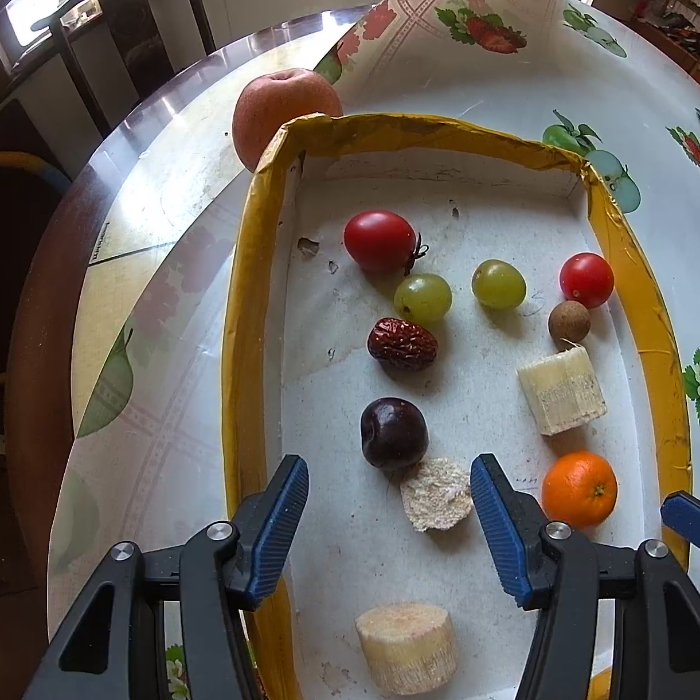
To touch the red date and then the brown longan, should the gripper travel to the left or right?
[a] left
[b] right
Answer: b
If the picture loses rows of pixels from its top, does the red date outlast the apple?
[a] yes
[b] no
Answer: a
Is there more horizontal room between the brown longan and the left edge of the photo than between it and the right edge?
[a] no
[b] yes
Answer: b
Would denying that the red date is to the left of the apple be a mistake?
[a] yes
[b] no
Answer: b
